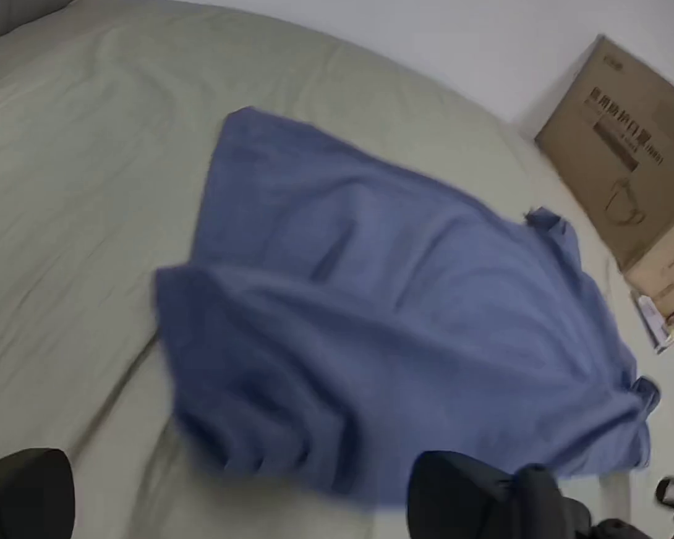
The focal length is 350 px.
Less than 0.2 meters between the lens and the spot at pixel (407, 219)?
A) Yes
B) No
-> B
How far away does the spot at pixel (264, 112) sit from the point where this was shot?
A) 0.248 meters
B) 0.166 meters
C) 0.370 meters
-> C
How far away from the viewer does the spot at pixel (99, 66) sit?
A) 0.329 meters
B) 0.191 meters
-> A
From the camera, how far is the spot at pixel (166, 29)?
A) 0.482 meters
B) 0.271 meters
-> A
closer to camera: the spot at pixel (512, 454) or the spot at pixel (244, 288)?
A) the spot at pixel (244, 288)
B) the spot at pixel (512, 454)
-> A
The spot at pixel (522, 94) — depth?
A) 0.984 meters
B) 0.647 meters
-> A
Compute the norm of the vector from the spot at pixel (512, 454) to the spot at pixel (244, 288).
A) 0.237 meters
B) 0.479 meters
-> A
